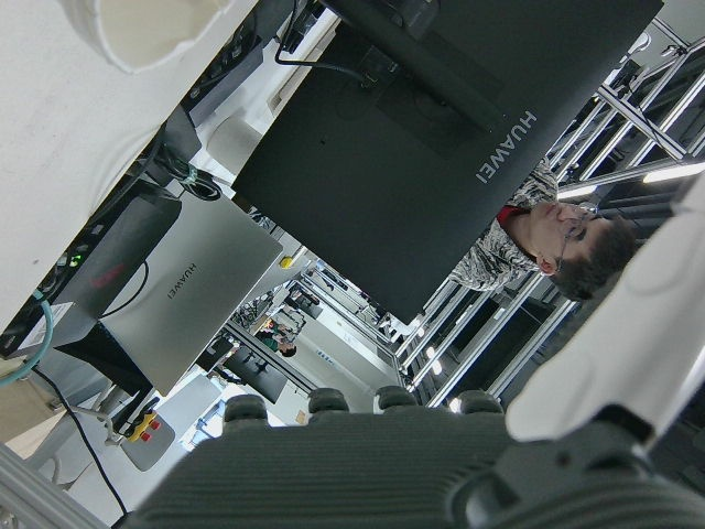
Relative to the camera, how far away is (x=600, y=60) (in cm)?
65.0

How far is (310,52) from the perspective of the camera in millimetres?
918

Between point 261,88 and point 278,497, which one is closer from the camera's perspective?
point 278,497

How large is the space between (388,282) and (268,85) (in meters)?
0.433

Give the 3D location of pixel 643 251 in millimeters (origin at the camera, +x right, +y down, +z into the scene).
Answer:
(48, -3, 85)

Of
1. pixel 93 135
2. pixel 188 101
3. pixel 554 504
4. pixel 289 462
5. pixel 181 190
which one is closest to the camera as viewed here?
pixel 554 504

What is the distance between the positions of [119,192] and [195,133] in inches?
9.67

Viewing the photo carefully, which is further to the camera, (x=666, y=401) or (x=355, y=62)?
(x=355, y=62)

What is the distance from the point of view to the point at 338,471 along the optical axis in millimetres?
92

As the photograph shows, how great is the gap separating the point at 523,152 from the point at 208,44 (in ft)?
1.343

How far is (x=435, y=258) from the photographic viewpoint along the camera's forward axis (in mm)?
685

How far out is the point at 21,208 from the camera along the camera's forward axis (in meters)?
0.392

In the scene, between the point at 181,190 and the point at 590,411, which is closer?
the point at 590,411

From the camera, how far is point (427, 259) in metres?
0.686

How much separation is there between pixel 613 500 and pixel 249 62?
2.337 ft

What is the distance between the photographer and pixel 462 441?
0.320 ft

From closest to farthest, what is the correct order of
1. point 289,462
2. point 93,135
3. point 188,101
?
1. point 289,462
2. point 93,135
3. point 188,101

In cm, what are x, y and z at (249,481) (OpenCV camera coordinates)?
(-1.8, 3.7, 9.0)

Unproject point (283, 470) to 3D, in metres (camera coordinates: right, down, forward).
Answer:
(-0.013, 0.036, 0.092)

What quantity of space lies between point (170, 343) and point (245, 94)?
42.1 cm

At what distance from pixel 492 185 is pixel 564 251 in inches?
15.26

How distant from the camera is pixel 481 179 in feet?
2.192

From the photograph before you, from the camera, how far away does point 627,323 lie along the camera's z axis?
0.264ft
